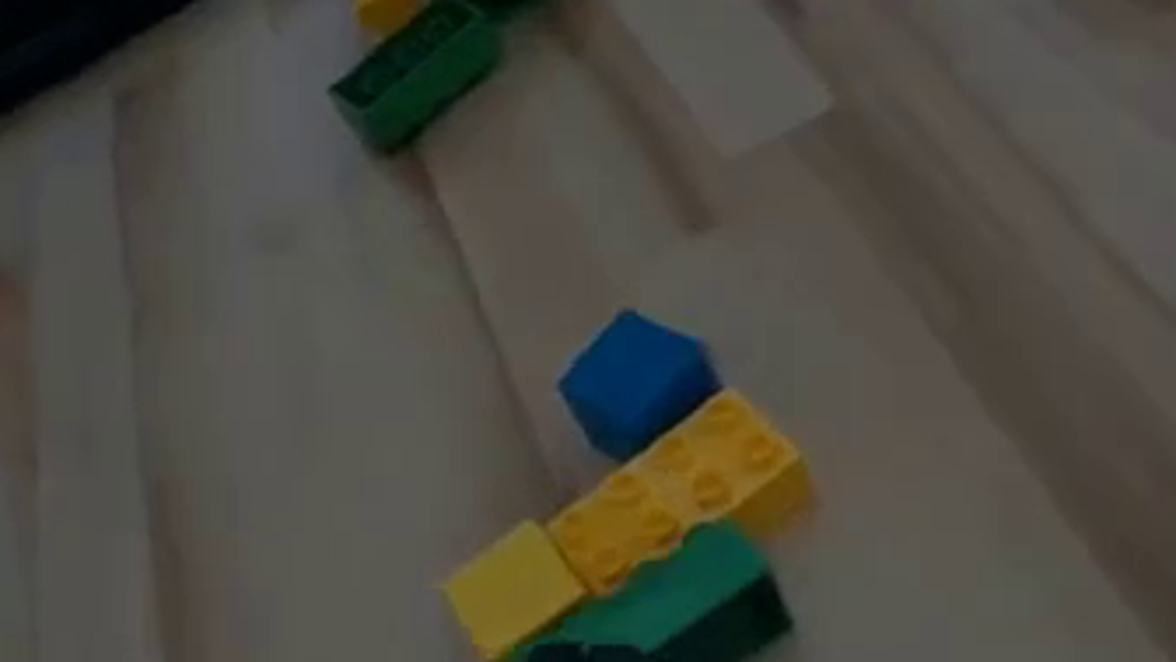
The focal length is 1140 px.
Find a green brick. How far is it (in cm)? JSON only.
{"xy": [439, 54], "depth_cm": 43.9}
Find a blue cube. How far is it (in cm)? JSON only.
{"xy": [638, 383], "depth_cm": 30.5}
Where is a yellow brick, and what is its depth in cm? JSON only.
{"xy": [516, 590], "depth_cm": 28.6}
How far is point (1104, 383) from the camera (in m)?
0.284
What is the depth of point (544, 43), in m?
0.455
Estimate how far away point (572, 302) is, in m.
0.372
